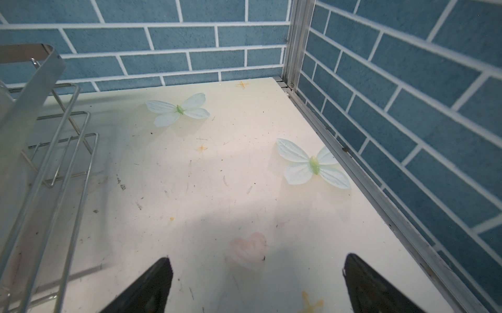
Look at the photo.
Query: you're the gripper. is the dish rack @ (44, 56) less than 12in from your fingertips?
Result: Yes
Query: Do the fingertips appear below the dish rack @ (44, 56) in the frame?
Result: Yes
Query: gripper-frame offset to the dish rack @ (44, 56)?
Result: 6.8in left, 3.8in up, 4.3in forward
